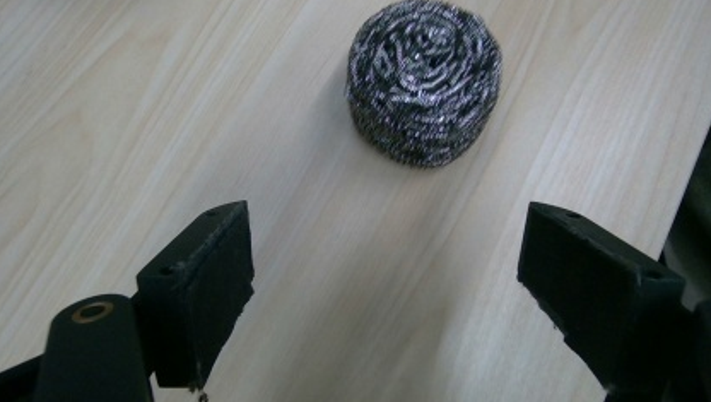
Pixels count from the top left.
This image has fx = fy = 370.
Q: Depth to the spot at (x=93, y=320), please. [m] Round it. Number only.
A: 0.06
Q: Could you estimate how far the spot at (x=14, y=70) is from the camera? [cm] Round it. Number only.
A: 18
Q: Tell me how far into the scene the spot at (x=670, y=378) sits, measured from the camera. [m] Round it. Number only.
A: 0.06
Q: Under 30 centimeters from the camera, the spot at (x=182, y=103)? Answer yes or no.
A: Yes
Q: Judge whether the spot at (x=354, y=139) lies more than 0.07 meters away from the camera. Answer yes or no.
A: Yes
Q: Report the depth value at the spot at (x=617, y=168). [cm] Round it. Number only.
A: 16
